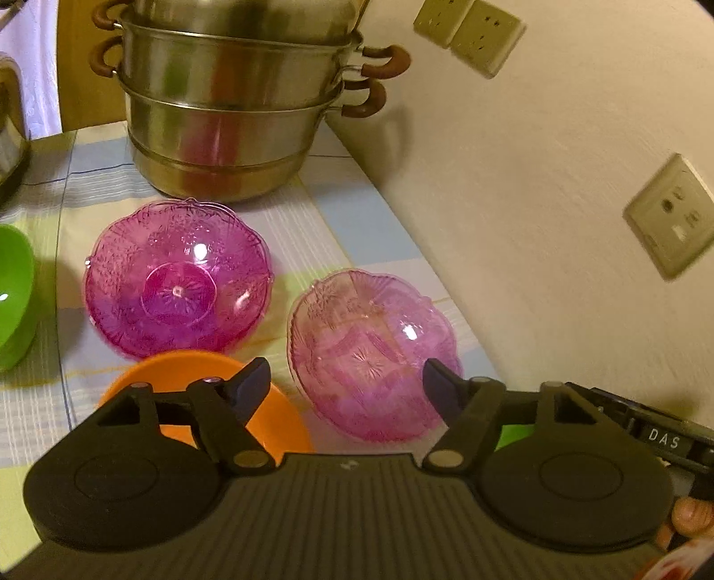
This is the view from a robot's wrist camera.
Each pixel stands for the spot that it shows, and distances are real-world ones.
Prompt: Compute the norm of the vector from the spot at 313,189 to the spot at 267,264.
Response: around 0.201 m

Prompt: Find the depth of the spot at 313,189.
Response: around 0.468 m

Prompt: Check if the spot at 375,283 is closer to camera than the spot at 223,511. Reply YES or NO.
Response: NO

Prompt: Along the viewing direction, how far away is the spot at 412,361?
Response: around 0.351 m

Prompt: Find the distance between the spot at 267,264 and the camera.
Response: around 0.307 m

Prompt: how far away is the spot at 363,387 from the camera in this shot
Response: around 0.320 m

